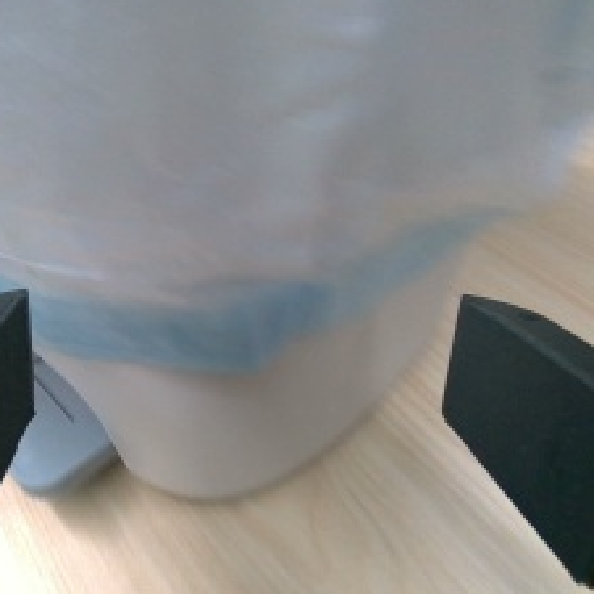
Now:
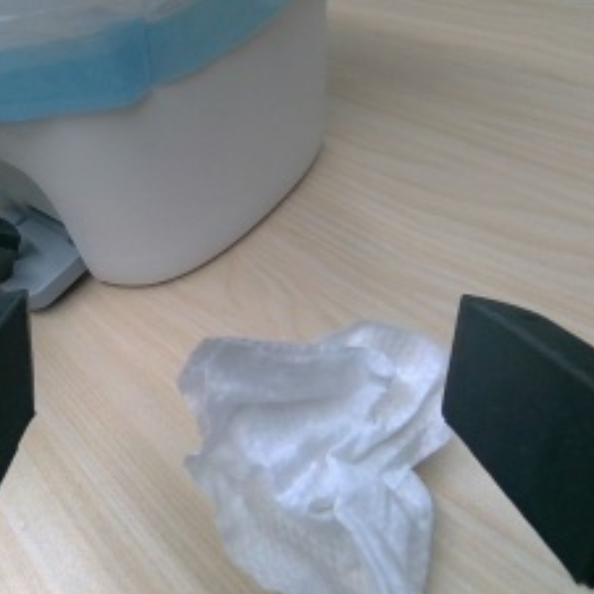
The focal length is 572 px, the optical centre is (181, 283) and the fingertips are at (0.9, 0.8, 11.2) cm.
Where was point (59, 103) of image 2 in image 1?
[141, 356]
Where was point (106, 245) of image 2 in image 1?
[160, 464]
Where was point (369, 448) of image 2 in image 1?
out of view
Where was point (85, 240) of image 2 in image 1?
[130, 450]
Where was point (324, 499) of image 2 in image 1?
out of view
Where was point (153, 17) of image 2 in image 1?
[329, 277]
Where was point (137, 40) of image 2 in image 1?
[290, 306]
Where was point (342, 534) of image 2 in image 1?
out of view
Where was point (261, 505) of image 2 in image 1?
out of view
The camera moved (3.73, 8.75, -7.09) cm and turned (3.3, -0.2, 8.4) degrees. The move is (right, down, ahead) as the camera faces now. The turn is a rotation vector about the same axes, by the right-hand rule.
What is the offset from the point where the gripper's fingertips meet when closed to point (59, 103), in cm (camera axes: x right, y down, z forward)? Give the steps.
Same point in image 1: (141, 356)
Lens distortion: small
Corrected for the turn = (141, 356) rotated by (-3.3, 0.2, -8.4) degrees = (156, 395)
Parallax in y = 395 − 103 = 292 px
Pixels from centre = 395 − 283 = 112 px
Depth = (focal length × move down − pixels from centre × move ahead) / parallax = (572 × 8.75 − 112 × (-7.09)) / 292 = (5005 − (-794.08)) / 292 = 5799.08 / 292 = 19.9 cm
Right of the camera = (x − centre x) × depth / focal length = (59 − 181) × 19.9 / 572 = -4.2 cm
Down from the camera = (y − centre y) × depth / focal length = (103 − 283) × 19.9 / 572 = -6.3 cm
Offset = (right, down, depth) − fingertips = (-4.2, -6.3, 19.9) − (0.9, 0.8, 11.2) = (-5.1, -7.1, 8.7) cm
Between the fingers? no
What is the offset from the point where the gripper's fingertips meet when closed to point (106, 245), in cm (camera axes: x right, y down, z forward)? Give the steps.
Same point in image 1: (160, 464)
Lens distortion: small
Corrected for the turn = (160, 464) rotated by (-3.3, 0.2, -8.4) degrees = (191, 502)
Parallax in y = 502 − 245 = 257 px
Pixels from centre = 502 − 283 = 219 px
Depth = (focal length × move down − pixels from centre × move ahead) / parallax = (572 × 8.75 − 219 × (-7.09)) / 257 = (5005 − (-1552.71)) / 257 = 6557.71 / 257 = 25.5 cm
Right of the camera = (x − centre x) × depth / focal length = (106 − 181) × 25.5 / 572 = -3.3 cm
Down from the camera = (y − centre y) × depth / focal length = (245 − 283) × 25.5 / 572 = -1.7 cm
Offset = (right, down, depth) − fingertips = (-3.3, -1.7, 25.5) − (0.9, 0.8, 11.2) = (-4.2, -2.5, 14.3) cm
Between the fingers? no
